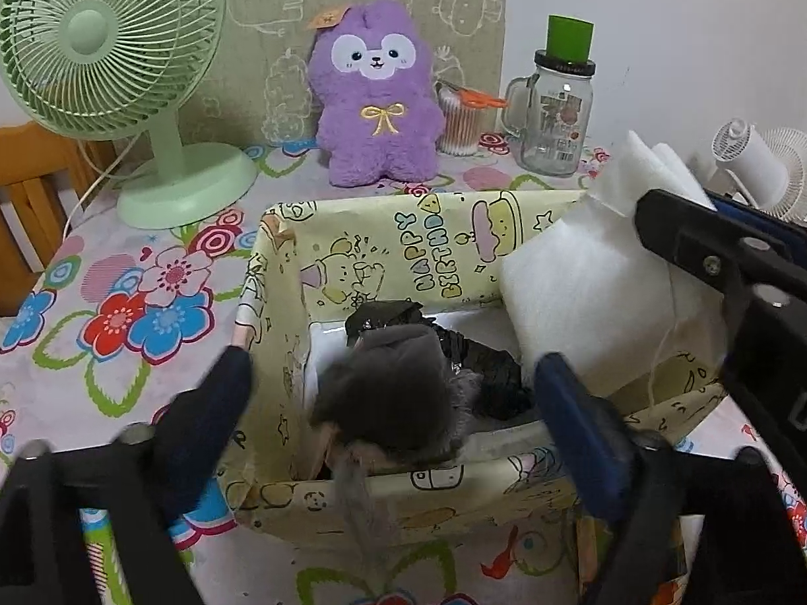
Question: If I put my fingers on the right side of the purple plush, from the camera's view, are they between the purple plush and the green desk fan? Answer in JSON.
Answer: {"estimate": "no"}

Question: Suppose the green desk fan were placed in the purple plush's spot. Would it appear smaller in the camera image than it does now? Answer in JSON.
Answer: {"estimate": "yes"}

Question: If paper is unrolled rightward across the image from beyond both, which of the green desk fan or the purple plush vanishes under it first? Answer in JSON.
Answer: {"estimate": "the green desk fan"}

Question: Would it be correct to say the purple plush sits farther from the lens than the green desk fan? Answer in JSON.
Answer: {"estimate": "yes"}

